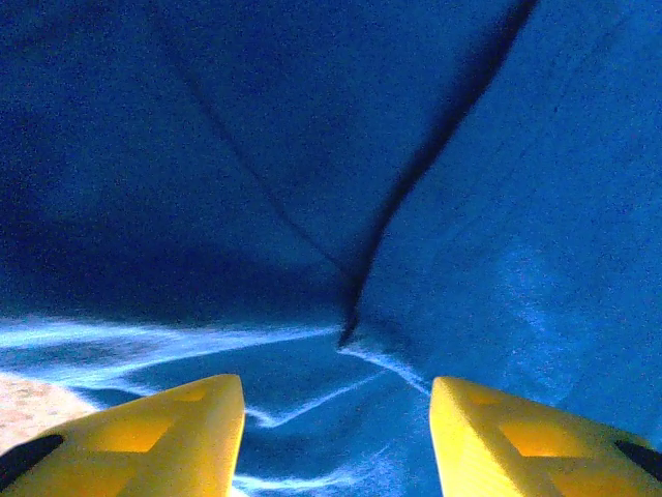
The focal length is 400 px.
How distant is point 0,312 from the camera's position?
87 millimetres

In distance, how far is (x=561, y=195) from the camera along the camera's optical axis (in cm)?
11.7

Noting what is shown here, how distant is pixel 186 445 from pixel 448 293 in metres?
0.089

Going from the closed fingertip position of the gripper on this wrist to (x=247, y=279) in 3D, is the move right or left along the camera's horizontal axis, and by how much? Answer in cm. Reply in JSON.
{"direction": "left", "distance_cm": 2.3}

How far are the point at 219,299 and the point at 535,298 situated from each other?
103mm

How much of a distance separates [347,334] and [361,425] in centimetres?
5.6

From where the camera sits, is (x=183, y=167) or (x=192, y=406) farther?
(x=183, y=167)

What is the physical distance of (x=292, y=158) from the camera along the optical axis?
9.7 centimetres

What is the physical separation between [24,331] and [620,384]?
0.769 ft

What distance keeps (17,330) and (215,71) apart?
0.245 ft

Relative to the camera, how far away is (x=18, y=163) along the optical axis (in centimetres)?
8.3

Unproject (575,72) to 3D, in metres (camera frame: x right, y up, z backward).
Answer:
(0.060, 0.043, -0.097)

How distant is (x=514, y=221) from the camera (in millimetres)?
117

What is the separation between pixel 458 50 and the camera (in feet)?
0.298

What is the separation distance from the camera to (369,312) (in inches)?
4.65

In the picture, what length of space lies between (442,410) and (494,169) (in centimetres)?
6.2

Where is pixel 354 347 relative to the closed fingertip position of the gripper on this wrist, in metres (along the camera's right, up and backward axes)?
(0.006, 0.004, -0.028)

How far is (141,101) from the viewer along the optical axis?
0.278ft

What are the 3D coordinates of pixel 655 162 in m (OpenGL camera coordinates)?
(0.096, 0.025, -0.118)

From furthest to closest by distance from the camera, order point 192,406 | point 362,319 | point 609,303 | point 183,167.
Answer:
point 609,303 > point 362,319 > point 183,167 > point 192,406

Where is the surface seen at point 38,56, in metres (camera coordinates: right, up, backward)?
(-0.057, 0.037, -0.077)

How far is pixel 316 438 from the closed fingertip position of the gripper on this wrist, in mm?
71

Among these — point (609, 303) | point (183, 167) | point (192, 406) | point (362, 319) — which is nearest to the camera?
point (192, 406)

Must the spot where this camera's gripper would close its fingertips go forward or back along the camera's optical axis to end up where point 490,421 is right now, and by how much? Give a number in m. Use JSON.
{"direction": "back", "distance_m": 0.025}

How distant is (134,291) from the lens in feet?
0.320

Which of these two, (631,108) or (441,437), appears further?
(631,108)
